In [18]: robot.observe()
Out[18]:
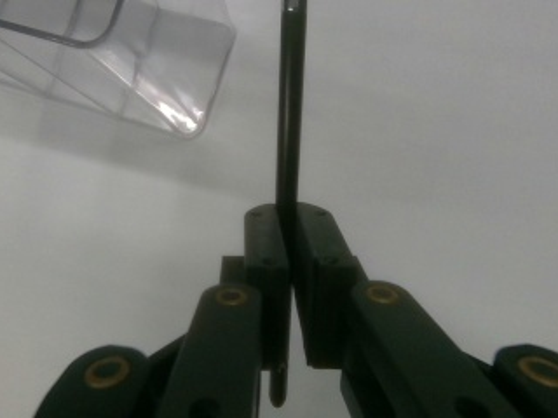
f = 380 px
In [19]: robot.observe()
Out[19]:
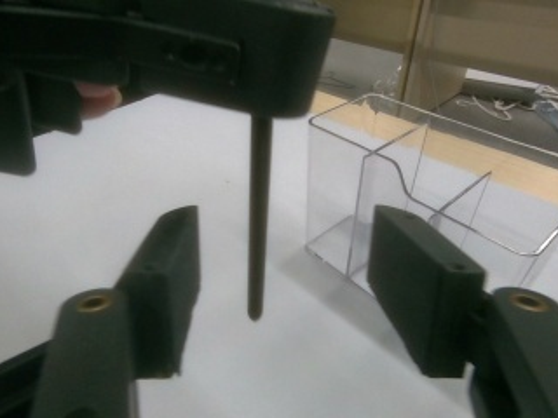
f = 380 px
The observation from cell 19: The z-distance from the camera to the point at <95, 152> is 38 cm.
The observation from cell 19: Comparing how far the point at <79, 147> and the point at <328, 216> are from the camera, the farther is the point at <79, 147>.
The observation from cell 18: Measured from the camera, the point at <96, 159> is 18 cm away.
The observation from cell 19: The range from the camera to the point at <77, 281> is 25 cm.
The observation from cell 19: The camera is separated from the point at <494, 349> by 6 cm.
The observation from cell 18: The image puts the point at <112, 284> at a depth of 18 cm.
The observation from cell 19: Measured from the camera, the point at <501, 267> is 17 cm away.
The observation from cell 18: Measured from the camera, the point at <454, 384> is 5 cm away.
